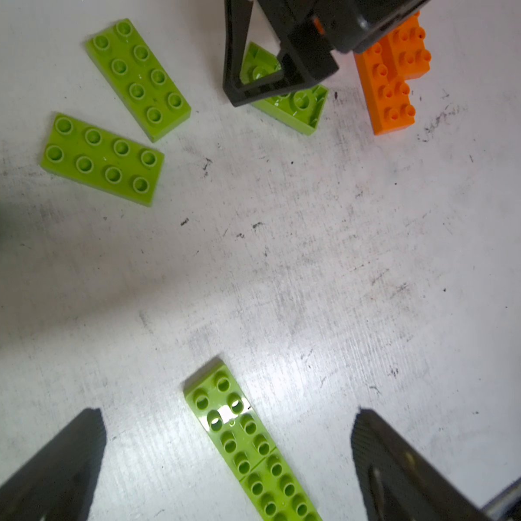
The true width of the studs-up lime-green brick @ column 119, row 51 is 0.032 metres.
